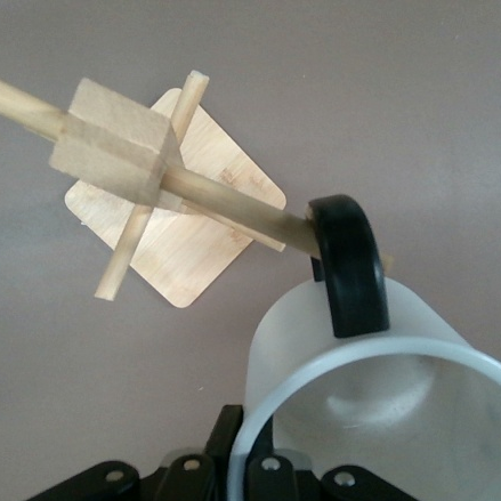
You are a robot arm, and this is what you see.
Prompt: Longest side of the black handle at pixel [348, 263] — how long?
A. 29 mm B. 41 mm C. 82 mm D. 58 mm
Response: B.

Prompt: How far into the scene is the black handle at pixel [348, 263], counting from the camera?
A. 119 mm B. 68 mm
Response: A.

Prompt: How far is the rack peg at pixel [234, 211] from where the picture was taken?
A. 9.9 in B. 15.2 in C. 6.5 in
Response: C.

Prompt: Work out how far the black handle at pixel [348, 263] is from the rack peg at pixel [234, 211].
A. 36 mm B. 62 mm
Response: B.

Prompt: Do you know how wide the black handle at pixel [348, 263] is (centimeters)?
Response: 1.6 cm

